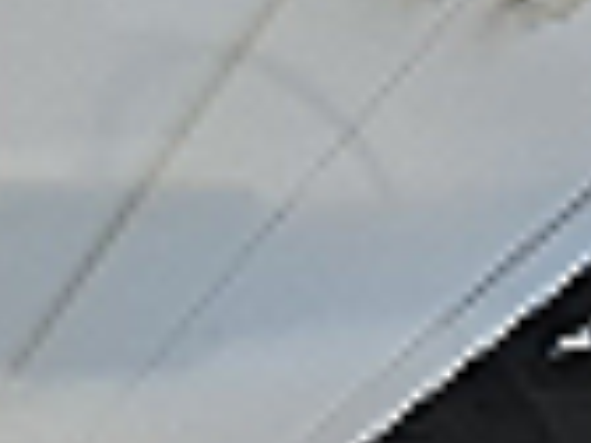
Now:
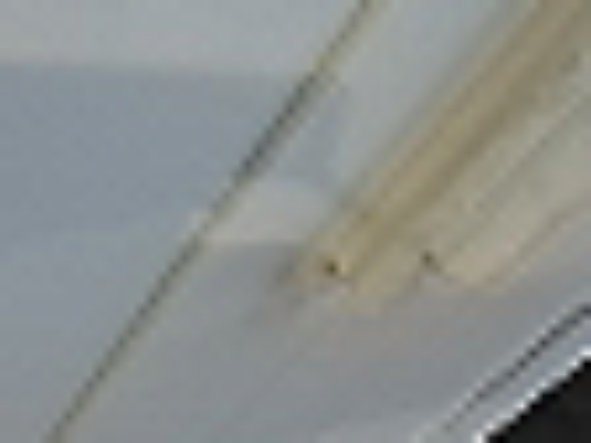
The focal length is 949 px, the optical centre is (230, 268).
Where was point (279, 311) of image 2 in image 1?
[393, 15]
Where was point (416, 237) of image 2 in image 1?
out of view
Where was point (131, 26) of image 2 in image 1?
out of view
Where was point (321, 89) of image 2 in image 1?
out of view
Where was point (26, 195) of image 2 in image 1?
out of view
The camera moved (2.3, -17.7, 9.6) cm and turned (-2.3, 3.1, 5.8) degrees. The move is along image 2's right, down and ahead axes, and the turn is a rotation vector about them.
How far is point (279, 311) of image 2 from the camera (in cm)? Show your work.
Same point in image 1: (393, 15)
Lens distortion: small
With the camera's turn undone = (393, 15) rotated by (2.3, -3.1, -5.8) degrees = (314, -37)
Disparity in y = -37 - 311 = -348 px
Pixels from centre = -37 - 268 = -305 px
Depth = (focal length · move down - pixels from centre · move ahead) / disparity = (949 · (-17.7) - (-305) · 9.6) / (-348) = (-16797.3 - (-2928)) / (-348) = -13869.3 / (-348) = 39.9 cm
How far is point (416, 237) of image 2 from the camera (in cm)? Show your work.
Same point in image 1: out of view, so can't triangulate
Depth by eye ≈ 33.1 cm
